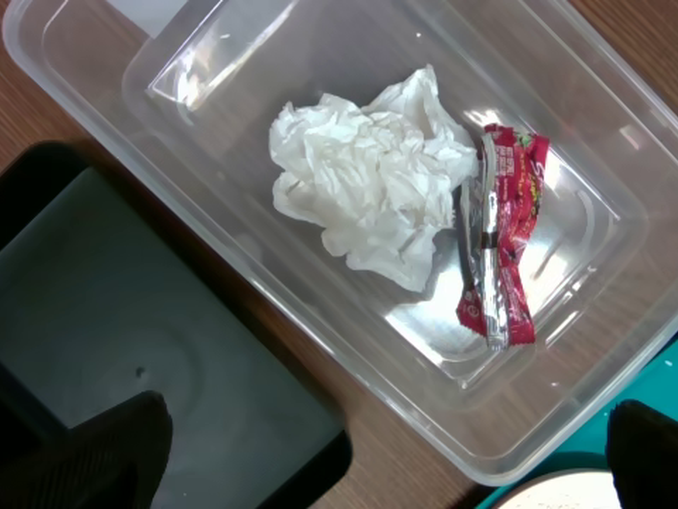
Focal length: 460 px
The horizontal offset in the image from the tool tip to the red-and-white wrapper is 6.9 cm to the right.
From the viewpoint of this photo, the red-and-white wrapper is 27.8 cm away.
